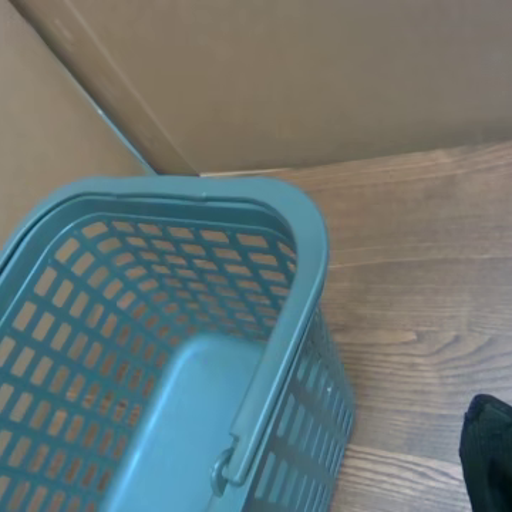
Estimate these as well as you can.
**Question:** Give me the range from the camera to the grey-blue plastic basket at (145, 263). [m] Tell me briefly.
**Answer:** 0.48 m.

**Question:** Give me the side offset to the grey-blue plastic basket, measured from the fingertips. [m] Tell me briefly.
**Answer:** About 0.06 m to the left, I think.

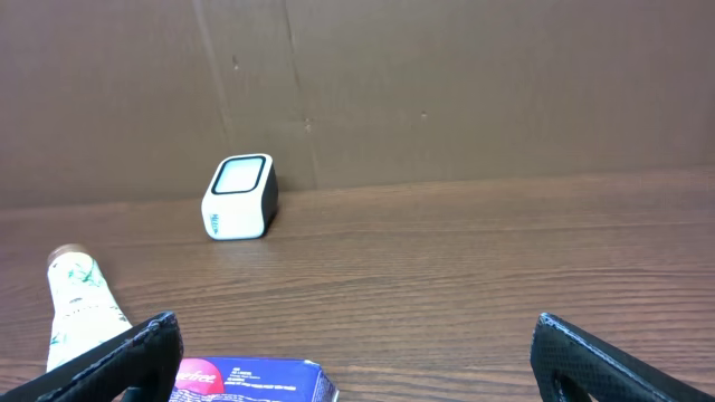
**Question:** Give me the range from the camera to the purple pack. [m] Tell me briefly.
**Answer:** 0.23 m.

**Question:** Give me the side offset to the purple pack, measured from the fingertips. [m] Tell me briefly.
**Answer:** About 0.09 m to the left, I think.

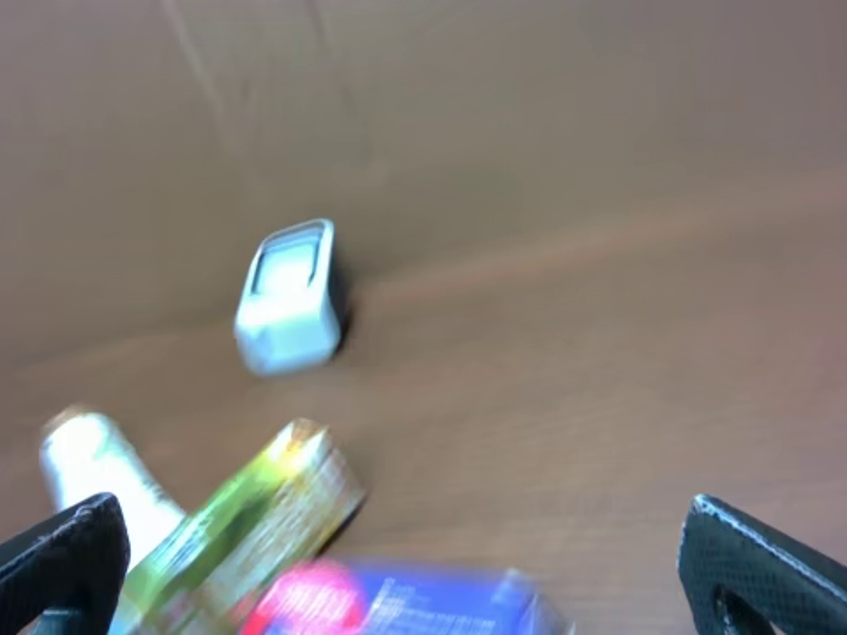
**Question:** Give me the range from the camera to the yellow-green packet. [m] Tell me briefly.
**Answer:** 0.30 m.

**Question:** Give me the side offset to the yellow-green packet, measured from the fingertips. [m] Tell me briefly.
**Answer:** About 0.07 m to the left, I think.

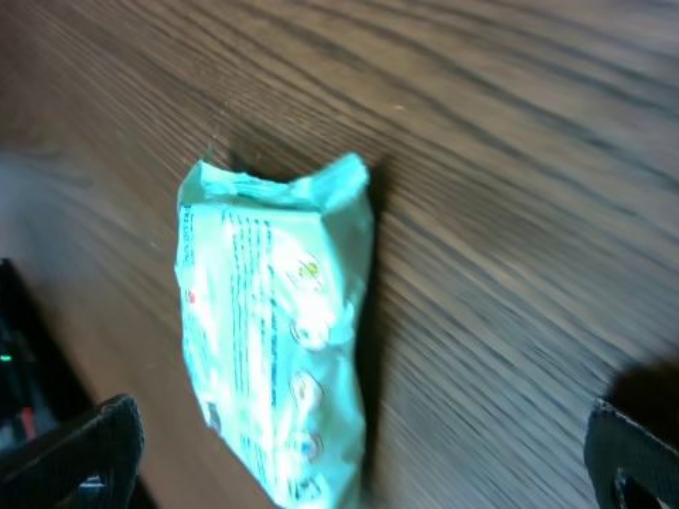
**Question:** Give me the range from the camera to the teal pouch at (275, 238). [m] Tell me briefly.
**Answer:** 0.12 m.

**Question:** Give me the side offset to the teal pouch, measured from the fingertips. [m] Tell me briefly.
**Answer:** About 0.02 m to the left, I think.

